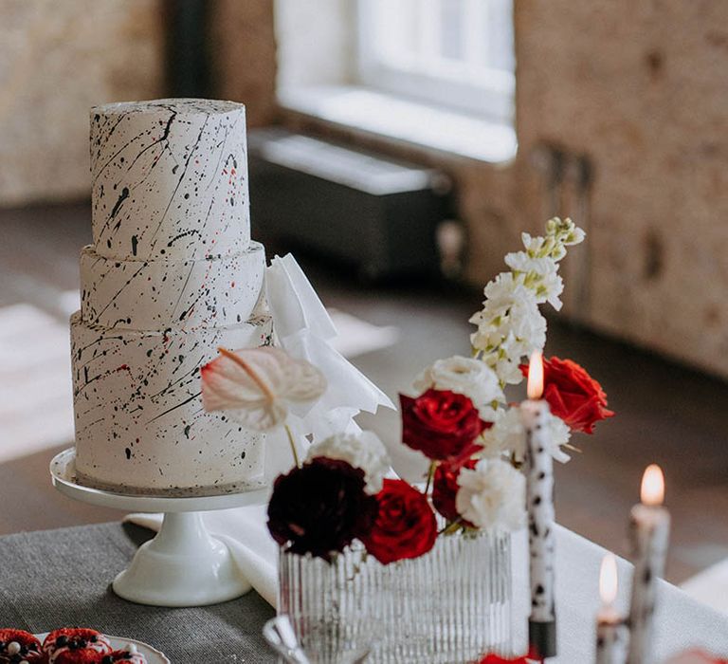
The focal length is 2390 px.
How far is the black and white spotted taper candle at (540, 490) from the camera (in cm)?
180.1
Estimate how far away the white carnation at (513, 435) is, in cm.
196.5
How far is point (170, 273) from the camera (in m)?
2.342
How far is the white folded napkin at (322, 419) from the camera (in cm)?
234.0
